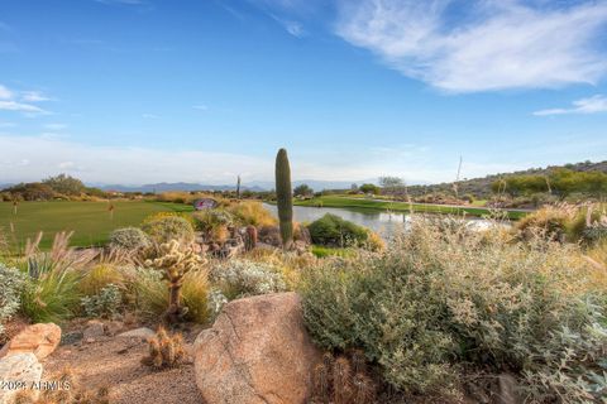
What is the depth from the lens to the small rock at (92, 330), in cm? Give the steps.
Edge pixels: (82, 332), (105, 332)
Actual span across the view ≈ 30.4 cm
Span in pixels = 105 − 82 = 23 px
Focal length ≈ 380 px
Distance from the camera = focal length × actual span ÷ span in pixels = 380 × 30.4 ÷ 23 = 502.3 cm
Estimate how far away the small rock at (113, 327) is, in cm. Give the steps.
Edge pixels: (105, 327), (124, 327)
Actual span across the view ≈ 27.1 cm
Span in pixels = 124 − 105 = 19 px
Distance from the camera = focal length × actual span ÷ span in pixels = 380 × 27.1 ÷ 19 = 542.0 cm
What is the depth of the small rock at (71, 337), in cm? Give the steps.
Edge pixels: (61, 339), (83, 336)
Actual span across the view ≈ 29.9 cm
Span in pixels = √((83 − 61)² + (339 − 336)²) = 22 px
Distance from the camera = focal length × actual span ÷ span in pixels = 380 × 29.9 ÷ 22 = 516.5 cm
